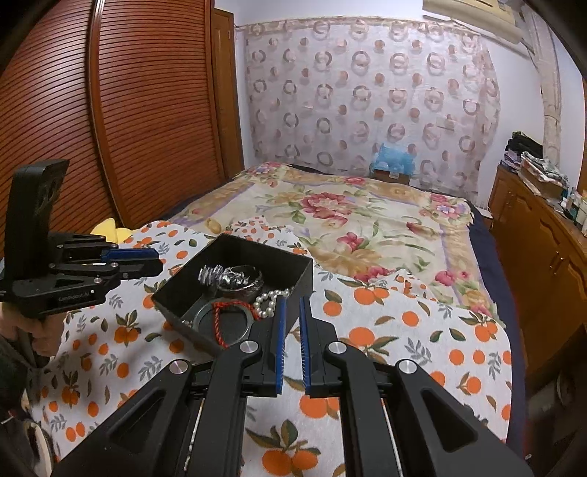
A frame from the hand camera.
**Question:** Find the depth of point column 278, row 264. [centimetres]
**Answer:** 25.6

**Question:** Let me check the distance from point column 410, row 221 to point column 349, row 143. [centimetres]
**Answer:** 117.5

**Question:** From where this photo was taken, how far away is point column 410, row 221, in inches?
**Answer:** 36.2

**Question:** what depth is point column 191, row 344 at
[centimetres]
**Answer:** 21.6

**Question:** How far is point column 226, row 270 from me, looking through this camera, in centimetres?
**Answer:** 28.1

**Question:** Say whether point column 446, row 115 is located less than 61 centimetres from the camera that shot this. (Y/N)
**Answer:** N

